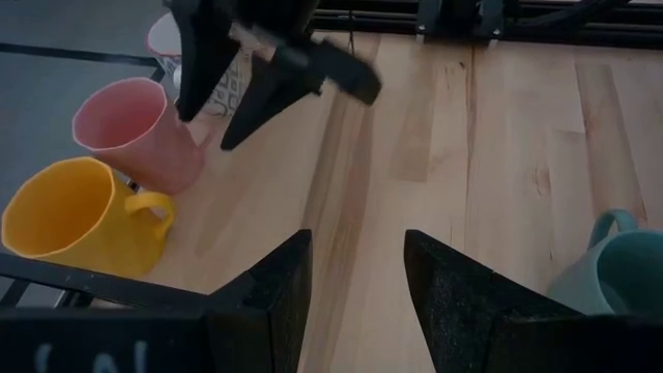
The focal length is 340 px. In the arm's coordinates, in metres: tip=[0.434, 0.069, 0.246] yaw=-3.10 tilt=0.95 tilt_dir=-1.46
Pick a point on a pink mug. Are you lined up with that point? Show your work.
Pink mug: at (130, 128)
Going straight down, the gripper lands at: (373, 359)
Offset right in the picture ≈ -0.238 m
Offset up in the picture ≈ 0.203 m
Picture right, in the arm's axes = (cos(yaw), sin(yaw)) = (cos(-3.10), sin(-3.10)) = (-0.999, -0.042)
Picture up, in the arm's axes = (-sin(yaw), cos(yaw)) = (0.042, -0.999)
Move = offset right * picture right + offset up * picture up = -0.238 * (-0.999, -0.042) + 0.203 * (0.042, -0.999) = (0.246, -0.193) m
Target = tip + move = (0.434, 0.069) + (0.246, -0.193) = (0.680, -0.124) m
Length of the move = sqrt(0.246^2 + (-0.193)^2) = 0.313 m
Lined up (within 0.02 m)? 0.313 >= 0.02, so no
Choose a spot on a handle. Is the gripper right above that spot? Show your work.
Handle: at (148, 200)
Going straight down, the gripper lands at: (373, 359)
Offset right in the picture ≈ -0.176 m
Offset up in the picture ≈ 0.102 m
Picture right, in the arm's axes = (cos(yaw), sin(yaw)) = (cos(-3.10), sin(-3.10)) = (-0.999, -0.042)
Picture up, in the arm's axes = (-sin(yaw), cos(yaw)) = (0.042, -0.999)
Move = offset right * picture right + offset up * picture up = -0.176 * (-0.999, -0.042) + 0.102 * (0.042, -0.999) = (0.180, -0.095) m
Target = tip + move = (0.434, 0.069) + (0.180, -0.095) = (0.614, -0.026) m
Length of the move = sqrt(0.180^2 + (-0.095)^2) = 0.204 m
Lined up (within 0.02 m)? 0.204 >= 0.02, so no
